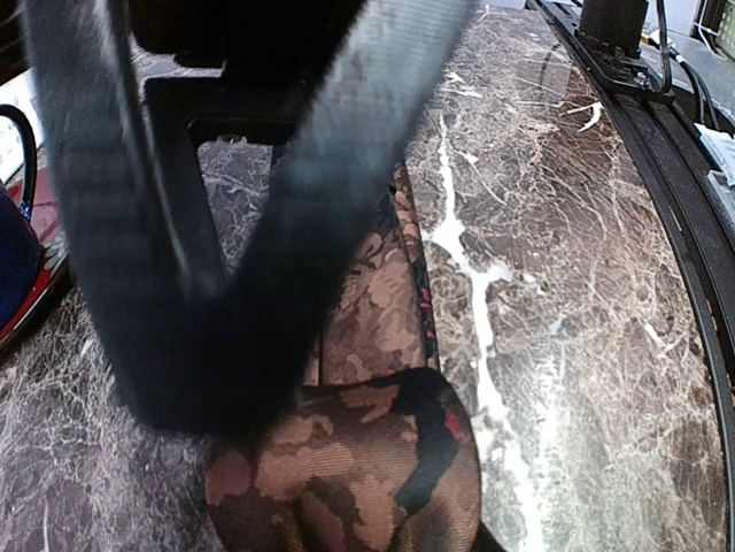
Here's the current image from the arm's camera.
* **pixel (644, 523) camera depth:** 8 centimeters
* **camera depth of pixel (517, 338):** 13 centimeters
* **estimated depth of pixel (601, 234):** 15 centimeters
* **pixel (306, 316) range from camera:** 3 centimeters
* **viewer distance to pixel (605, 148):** 19 centimeters
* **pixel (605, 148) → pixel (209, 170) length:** 23 centimeters
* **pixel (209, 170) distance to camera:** 21 centimeters
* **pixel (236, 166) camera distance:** 21 centimeters
